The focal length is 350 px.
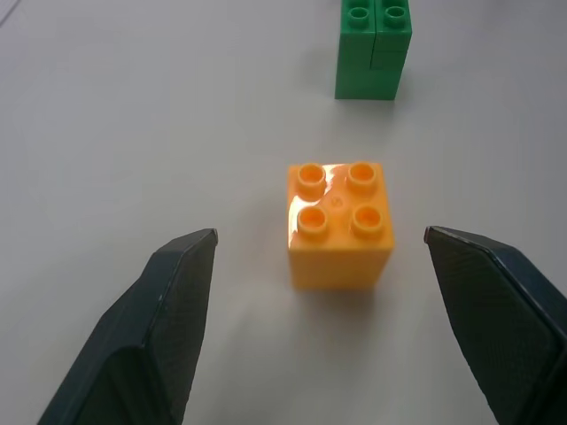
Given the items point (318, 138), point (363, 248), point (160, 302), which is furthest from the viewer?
point (318, 138)

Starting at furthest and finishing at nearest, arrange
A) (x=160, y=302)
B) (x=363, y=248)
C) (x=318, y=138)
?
1. (x=318, y=138)
2. (x=363, y=248)
3. (x=160, y=302)

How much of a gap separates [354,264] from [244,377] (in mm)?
51

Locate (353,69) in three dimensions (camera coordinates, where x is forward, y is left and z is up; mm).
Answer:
(162, -32, 67)

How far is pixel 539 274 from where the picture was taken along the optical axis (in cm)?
6.6

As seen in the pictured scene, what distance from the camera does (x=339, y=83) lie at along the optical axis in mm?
169

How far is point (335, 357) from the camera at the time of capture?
0.113 meters

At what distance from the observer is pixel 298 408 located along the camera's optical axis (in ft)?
0.349

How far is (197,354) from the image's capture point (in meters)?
0.080

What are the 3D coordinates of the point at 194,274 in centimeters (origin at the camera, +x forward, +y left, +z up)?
(7.9, 2.0, -1.4)

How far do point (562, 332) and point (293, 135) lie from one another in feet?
0.430

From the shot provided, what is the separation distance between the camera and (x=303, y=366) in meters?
0.113

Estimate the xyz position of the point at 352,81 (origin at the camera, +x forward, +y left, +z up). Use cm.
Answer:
(16.7, -3.3, 6.4)

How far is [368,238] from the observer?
98mm

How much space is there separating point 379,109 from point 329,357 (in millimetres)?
118

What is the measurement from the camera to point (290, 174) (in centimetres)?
11.4

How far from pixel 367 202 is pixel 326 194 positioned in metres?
0.013

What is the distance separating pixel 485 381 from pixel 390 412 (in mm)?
39

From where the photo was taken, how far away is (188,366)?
0.073 metres

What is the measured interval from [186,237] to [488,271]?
7.1 centimetres

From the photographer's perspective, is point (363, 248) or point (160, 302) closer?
point (160, 302)

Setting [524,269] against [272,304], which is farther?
[272,304]

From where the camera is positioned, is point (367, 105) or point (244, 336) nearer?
point (244, 336)
